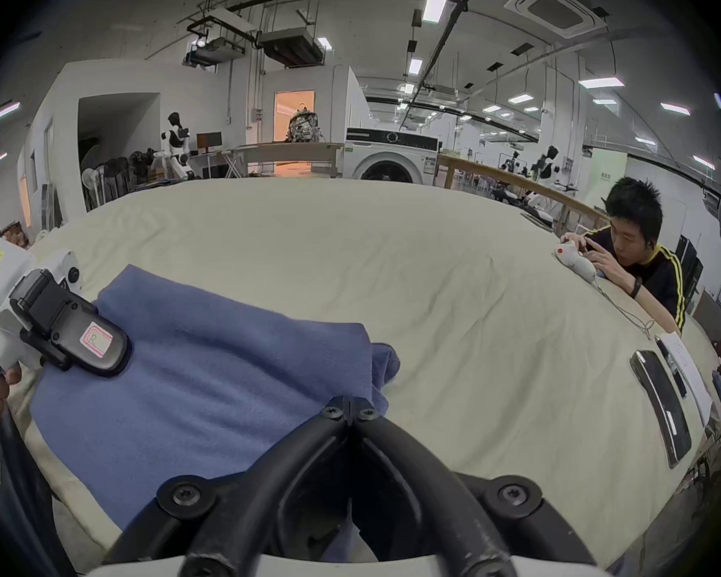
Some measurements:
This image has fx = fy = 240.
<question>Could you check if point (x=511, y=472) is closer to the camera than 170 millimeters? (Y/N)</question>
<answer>Y</answer>
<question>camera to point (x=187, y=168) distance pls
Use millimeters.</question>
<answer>about 2823 millimeters</answer>
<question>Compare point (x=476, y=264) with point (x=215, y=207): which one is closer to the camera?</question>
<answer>point (x=476, y=264)</answer>
